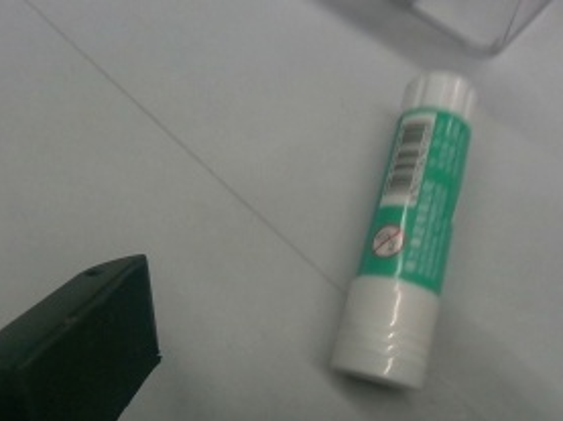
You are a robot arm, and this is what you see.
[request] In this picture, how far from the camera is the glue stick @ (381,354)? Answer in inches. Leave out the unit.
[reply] 4.7
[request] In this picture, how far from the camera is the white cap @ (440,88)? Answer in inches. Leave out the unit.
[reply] 5.6
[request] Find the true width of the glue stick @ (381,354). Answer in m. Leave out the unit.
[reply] 0.022
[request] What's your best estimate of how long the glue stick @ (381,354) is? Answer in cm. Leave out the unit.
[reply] 9.8
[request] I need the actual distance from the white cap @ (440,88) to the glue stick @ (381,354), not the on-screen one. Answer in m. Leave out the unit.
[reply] 0.085
